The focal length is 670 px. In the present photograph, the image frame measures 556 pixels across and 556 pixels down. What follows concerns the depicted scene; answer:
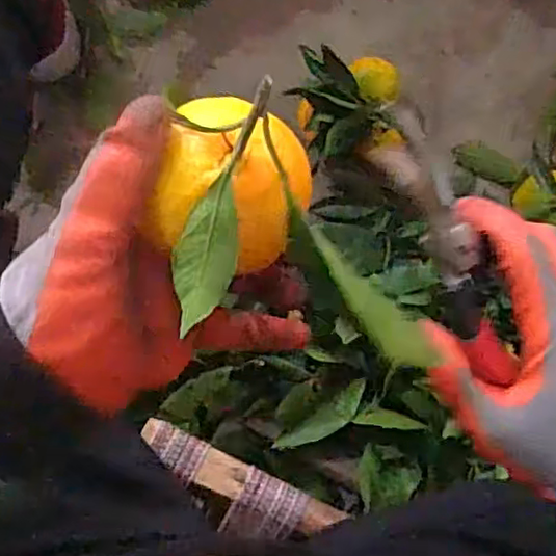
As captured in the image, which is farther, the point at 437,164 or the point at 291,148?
the point at 437,164

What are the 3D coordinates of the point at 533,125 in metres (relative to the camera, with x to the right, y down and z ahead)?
(0.280, -0.168, 0.697)

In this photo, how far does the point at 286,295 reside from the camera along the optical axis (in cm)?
28.8

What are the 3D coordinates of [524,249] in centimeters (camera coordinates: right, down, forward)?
(10.3, -1.2, 26.9)

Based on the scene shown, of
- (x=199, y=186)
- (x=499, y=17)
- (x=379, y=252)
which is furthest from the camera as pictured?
(x=499, y=17)

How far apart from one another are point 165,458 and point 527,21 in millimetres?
587

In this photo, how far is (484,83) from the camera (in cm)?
71.2

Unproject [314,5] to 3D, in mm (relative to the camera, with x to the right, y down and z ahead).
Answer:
(39, -287, 688)

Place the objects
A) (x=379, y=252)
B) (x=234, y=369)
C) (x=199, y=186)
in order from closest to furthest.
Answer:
(x=199, y=186) < (x=379, y=252) < (x=234, y=369)

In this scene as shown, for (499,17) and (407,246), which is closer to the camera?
(407,246)

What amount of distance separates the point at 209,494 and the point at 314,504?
0.076m

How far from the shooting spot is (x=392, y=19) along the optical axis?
2.311ft

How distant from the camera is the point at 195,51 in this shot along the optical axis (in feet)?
2.299

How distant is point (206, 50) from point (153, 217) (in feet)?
1.637

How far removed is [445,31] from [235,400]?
45.4 centimetres

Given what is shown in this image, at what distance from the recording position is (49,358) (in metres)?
0.247

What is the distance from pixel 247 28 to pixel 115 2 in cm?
13.2

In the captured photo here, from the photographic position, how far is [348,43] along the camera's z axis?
70.4 cm

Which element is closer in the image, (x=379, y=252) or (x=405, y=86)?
(x=379, y=252)

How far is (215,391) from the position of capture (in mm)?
642

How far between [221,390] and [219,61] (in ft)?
1.118

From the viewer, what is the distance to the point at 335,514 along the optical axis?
48.9 cm

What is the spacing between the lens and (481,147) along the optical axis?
0.707 metres
